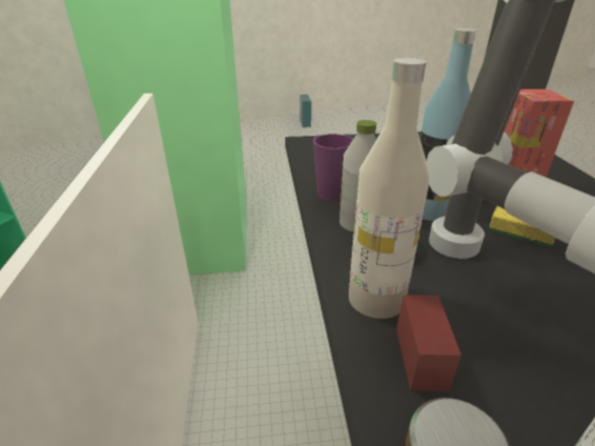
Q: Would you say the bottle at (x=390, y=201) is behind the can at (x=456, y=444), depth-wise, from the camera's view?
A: Yes
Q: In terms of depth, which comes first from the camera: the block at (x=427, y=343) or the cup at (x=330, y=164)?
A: The block
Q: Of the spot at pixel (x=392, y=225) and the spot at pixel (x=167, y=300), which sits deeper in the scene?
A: The spot at pixel (x=167, y=300)
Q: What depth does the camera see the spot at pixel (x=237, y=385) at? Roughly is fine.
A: 119 centimetres
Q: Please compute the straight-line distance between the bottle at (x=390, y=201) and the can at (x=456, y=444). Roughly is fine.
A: 23 centimetres
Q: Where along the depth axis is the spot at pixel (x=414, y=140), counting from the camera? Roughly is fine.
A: 40 centimetres
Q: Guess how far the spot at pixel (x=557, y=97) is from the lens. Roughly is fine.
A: 65 centimetres
